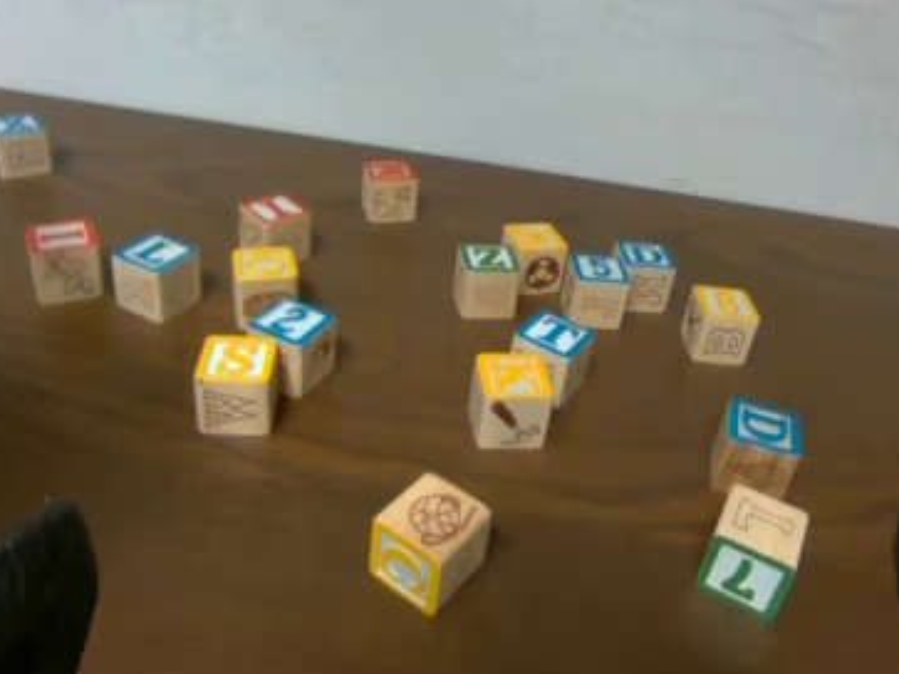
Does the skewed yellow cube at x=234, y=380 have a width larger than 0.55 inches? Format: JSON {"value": true}
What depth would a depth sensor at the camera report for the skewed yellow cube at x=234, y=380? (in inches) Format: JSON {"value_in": 12.7}
